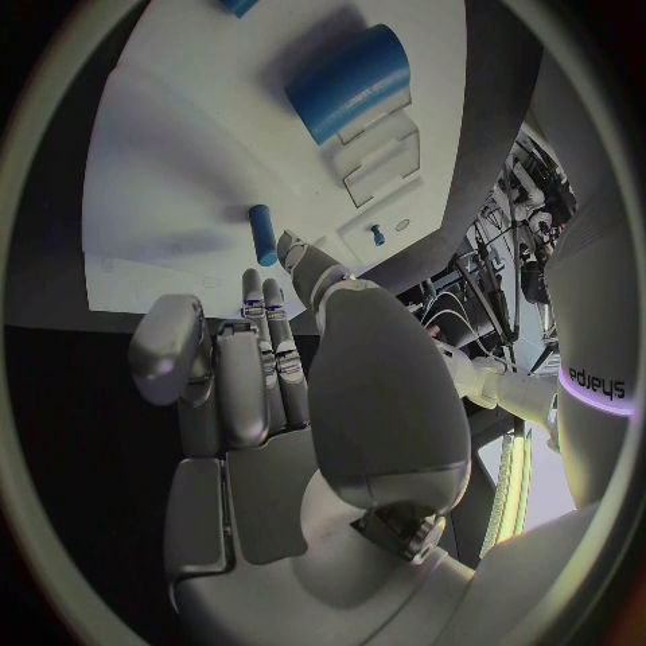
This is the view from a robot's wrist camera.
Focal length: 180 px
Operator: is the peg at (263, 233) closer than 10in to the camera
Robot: yes
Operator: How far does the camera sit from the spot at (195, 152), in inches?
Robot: 3.1
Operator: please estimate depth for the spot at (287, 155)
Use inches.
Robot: 4.3
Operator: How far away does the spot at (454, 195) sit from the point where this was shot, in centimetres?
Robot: 20.9
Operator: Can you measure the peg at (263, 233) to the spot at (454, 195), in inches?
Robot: 11.2
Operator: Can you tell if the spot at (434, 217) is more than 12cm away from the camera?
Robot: yes
